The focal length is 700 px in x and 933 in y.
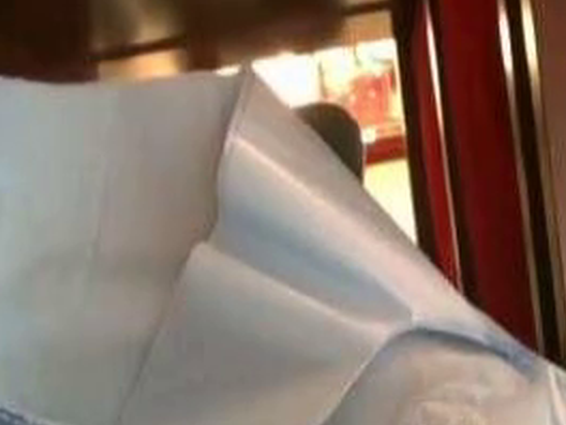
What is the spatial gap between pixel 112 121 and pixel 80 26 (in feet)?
2.387

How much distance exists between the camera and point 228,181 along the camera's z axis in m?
0.258

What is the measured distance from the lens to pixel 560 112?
26.8 centimetres

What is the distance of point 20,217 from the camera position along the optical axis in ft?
0.966

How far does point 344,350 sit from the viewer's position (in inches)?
9.69

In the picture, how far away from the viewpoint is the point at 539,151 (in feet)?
0.892

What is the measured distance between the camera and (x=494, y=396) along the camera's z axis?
0.796 ft

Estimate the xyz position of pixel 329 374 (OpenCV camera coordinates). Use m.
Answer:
(0.017, 0.042, 0.244)

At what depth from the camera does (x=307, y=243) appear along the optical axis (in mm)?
253

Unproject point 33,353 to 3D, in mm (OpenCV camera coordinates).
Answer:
(-88, 38, 277)

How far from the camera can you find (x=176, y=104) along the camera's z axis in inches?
11.69

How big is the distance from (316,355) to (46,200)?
11.9 centimetres

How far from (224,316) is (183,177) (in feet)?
0.174

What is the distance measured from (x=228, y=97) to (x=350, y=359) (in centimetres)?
9.6

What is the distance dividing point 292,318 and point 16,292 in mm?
106

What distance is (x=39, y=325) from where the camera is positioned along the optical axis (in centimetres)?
28.0

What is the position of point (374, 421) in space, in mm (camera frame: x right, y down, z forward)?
(32, 54, 241)
